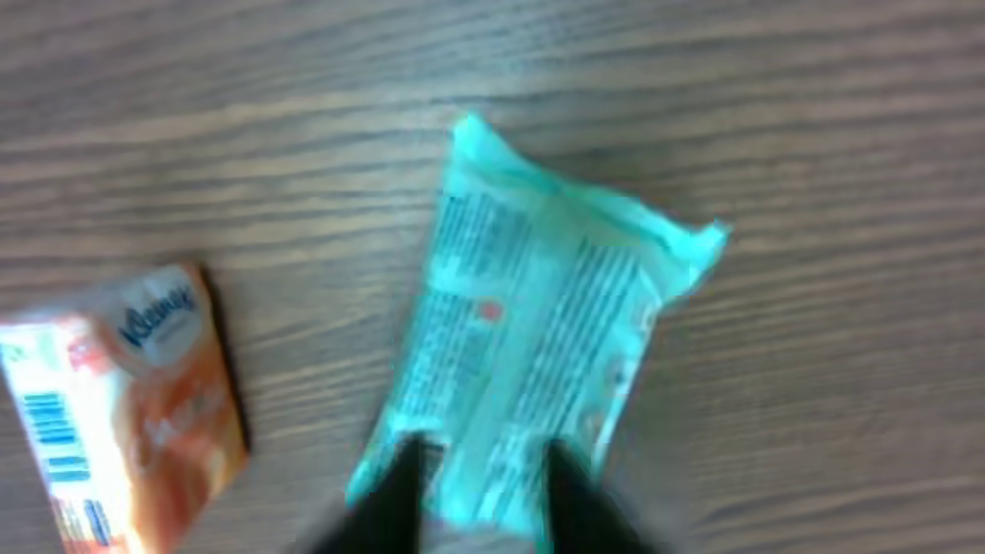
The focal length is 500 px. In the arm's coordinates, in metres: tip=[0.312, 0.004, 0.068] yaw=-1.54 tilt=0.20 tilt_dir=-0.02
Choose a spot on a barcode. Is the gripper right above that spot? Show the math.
Barcode: at (63, 460)
Where the gripper would land: (487, 327)
Error right in the picture ≈ -0.105 m
Error up in the picture ≈ -0.017 m
Picture right, in the arm's axes = (cos(yaw), sin(yaw)) = (cos(-1.54), sin(-1.54)) = (0.031, -1.000)
Picture up, in the arm's axes = (-sin(yaw), cos(yaw)) = (1.000, 0.031)
Move = error right · picture right + error up · picture up = -0.105 · (0.031, -1.000) + (-0.017) · (1.000, 0.031) = (-0.020, 0.104) m
New position = tip + move = (0.312, 0.004) + (-0.020, 0.104) = (0.292, 0.108) m
Length of the move = √((-0.020)² + 0.104²) = 0.106 m
Lined up (within 0.02 m)? 0.106 ≥ 0.02, so no
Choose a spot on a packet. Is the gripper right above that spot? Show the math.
Packet: at (111, 356)
Where the gripper would land: (487, 327)
Error right in the picture ≈ -0.092 m
Error up in the picture ≈ 0.009 m (as if seen from straight overhead; perspective puts the point's pixel below the landing spot)
Picture right, in the arm's axes = (cos(yaw), sin(yaw)) = (cos(-1.54), sin(-1.54)) = (0.031, -1.000)
Picture up, in the arm's axes = (-sin(yaw), cos(yaw)) = (1.000, 0.031)
Move = error right · picture right + error up · picture up = -0.092 · (0.031, -1.000) + 0.009 · (1.000, 0.031) = (0.006, 0.092) m
New position = tip + move = (0.312, 0.004) + (0.006, 0.092) = (0.318, 0.096) m
Length of the move = √(0.006² + 0.092²) = 0.092 m
Lined up (within 0.02 m)? 0.092 ≥ 0.02, so no
